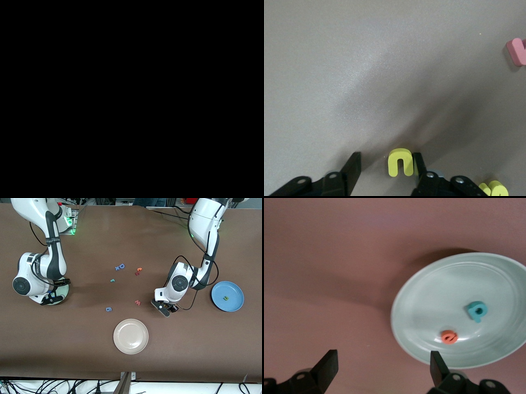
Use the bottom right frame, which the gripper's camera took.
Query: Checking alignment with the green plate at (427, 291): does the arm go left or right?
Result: Right
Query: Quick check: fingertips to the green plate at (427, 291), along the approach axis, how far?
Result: 7 cm
